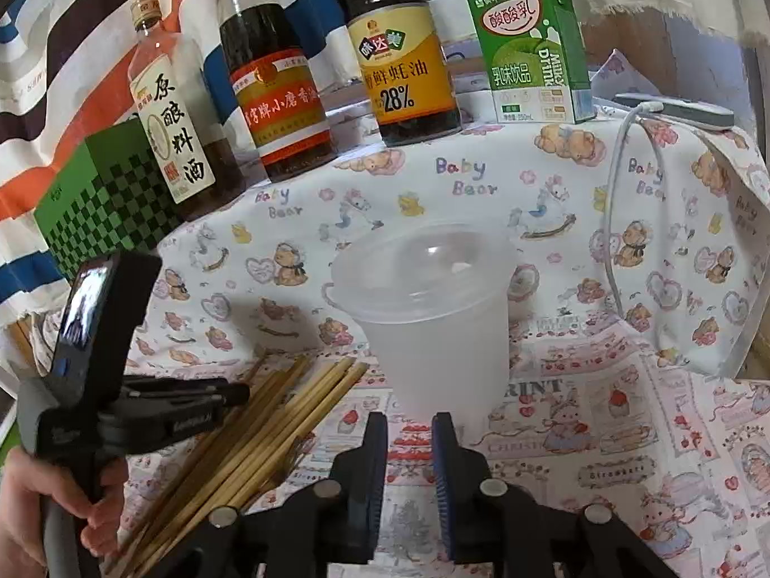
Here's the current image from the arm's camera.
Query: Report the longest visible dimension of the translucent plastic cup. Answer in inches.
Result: 4.8 inches
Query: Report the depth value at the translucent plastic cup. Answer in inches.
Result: 5.4 inches
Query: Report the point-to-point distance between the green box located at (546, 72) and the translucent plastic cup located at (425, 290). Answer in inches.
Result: 6.6 inches
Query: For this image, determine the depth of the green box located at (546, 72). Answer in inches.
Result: 6.1 inches
